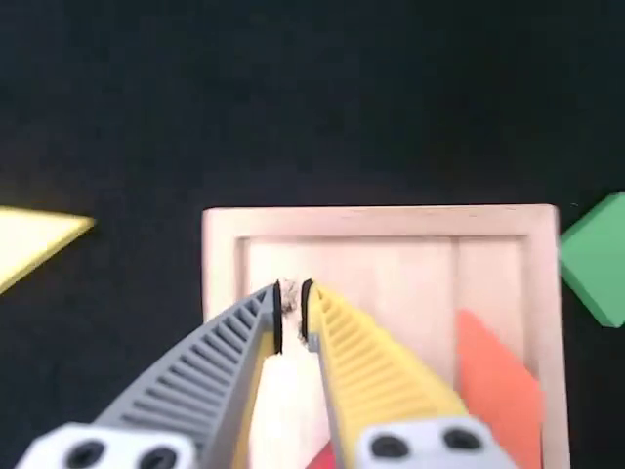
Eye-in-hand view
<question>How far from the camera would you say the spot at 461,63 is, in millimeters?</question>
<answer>173 millimetres.</answer>
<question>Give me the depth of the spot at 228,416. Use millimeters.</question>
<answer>85 millimetres.</answer>
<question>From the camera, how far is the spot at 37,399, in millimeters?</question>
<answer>150 millimetres.</answer>
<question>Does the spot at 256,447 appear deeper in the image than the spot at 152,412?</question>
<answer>Yep.</answer>
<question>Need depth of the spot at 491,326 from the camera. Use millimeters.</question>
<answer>162 millimetres.</answer>
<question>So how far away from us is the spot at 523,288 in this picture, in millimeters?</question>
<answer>164 millimetres.</answer>
